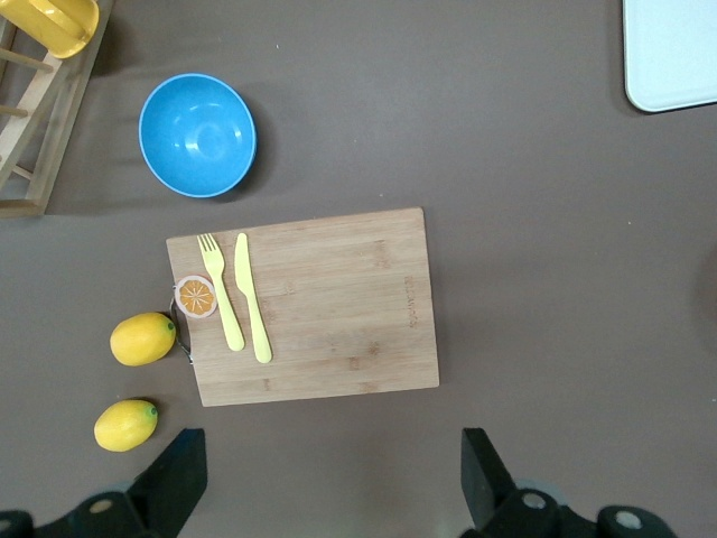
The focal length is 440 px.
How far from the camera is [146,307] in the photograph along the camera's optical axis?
0.590 m

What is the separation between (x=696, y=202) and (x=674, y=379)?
231 mm

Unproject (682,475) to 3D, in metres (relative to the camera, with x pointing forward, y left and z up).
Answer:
(0.595, -0.443, -0.279)

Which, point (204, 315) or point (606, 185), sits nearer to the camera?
point (606, 185)

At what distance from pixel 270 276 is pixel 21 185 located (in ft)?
1.136

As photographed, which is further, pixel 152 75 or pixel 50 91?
pixel 152 75

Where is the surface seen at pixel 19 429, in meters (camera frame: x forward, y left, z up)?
(0.643, 0.511, -0.233)

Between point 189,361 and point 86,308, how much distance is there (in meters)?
0.161

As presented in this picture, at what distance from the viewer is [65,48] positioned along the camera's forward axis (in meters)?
0.460

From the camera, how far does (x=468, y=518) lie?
0.630 meters

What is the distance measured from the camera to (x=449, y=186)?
0.535 meters

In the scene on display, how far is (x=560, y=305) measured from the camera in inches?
21.93

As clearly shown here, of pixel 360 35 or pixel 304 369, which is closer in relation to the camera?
pixel 360 35

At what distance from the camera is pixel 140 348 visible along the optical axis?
548mm

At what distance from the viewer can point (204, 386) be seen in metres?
0.599

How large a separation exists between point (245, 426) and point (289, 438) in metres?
0.065

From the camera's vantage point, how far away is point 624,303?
55.2 centimetres

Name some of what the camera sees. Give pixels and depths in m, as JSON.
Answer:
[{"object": "cutting board", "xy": [326, 303], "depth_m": 0.565}]
